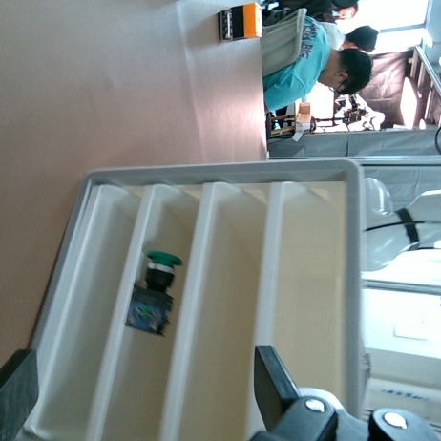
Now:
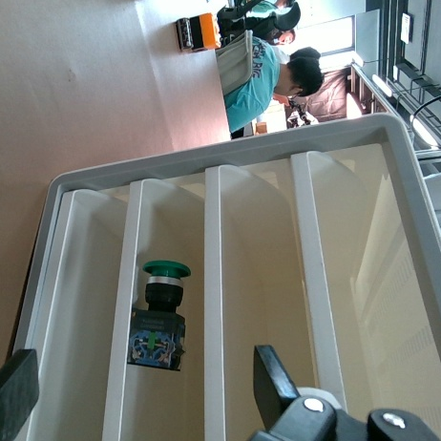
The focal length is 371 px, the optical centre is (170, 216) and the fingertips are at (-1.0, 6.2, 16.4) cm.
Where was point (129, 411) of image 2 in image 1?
[123, 360]
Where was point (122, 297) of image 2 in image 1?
[126, 276]
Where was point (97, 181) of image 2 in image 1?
[120, 180]
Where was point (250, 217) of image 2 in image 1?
[241, 222]
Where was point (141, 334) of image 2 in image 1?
[138, 305]
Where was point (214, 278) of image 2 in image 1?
[195, 273]
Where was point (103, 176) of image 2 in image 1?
[125, 177]
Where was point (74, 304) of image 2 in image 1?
[92, 275]
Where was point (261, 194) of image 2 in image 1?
[249, 206]
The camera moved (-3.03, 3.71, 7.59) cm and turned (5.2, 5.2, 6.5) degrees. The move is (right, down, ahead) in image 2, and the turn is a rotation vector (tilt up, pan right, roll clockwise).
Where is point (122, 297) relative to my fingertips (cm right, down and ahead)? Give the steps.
Same point in image 1: (126, 276)
Lens distortion: small
Corrected for the turn = (126, 276) rotated by (-5.2, -5.2, -6.5) degrees = (100, 319)
Parallax in x = 100 - 122 = -22 px
Pixels from centre = 100 - 170 = -70 px
Depth = (focal length × move right - pixels from centre × move ahead) / parallax = (371 × (-3.03) - (-70) × 7.59) / (-22) = (-1124.13 - (-531.3)) / (-22) = -592.83 / (-22) = 26.9 cm
Right of the camera = (x - centre x) × depth / focal length = (122 - 170) × 26.9 / 371 = -3.5 cm
Down from the camera = (y - centre y) × depth / focal length = (297 - 216) × 26.9 / 371 = 5.9 cm
Offset = (right, down, depth) - fingertips = (-3.5, 5.9, 26.9) - (-1.0, 6.2, 16.4) = (-2.5, -0.3, 10.5) cm
Is that point where the fingertips would close? no
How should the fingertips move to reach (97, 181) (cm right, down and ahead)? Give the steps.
Same point in image 1: (120, 180)
Lens distortion: small
Corrected for the turn = (120, 180) rotated by (-5.2, -5.2, -6.5) degrees = (84, 221)
Parallax in y = 221 - 181 = 40 px
Pixels from centre = 221 - 216 = 5 px
Depth = (focal length × move down - pixels from centre × move ahead) / parallax = (371 × 3.71 - 5 × 7.59) / 40 = (1376.41 - 37.95) / 40 = 1338.46 / 40 = 33.5 cm
Right of the camera = (x - centre x) × depth / focal length = (97 - 170) × 33.5 / 371 = -6.6 cm
Down from the camera = (y - centre y) × depth / focal length = (181 - 216) × 33.5 / 371 = -3.2 cm
Offset = (right, down, depth) - fingertips = (-6.6, -3.2, 33.5) - (-1.0, 6.2, 16.4) = (-5.6, -9.4, 17.1) cm
Is that point where the fingertips would close? no
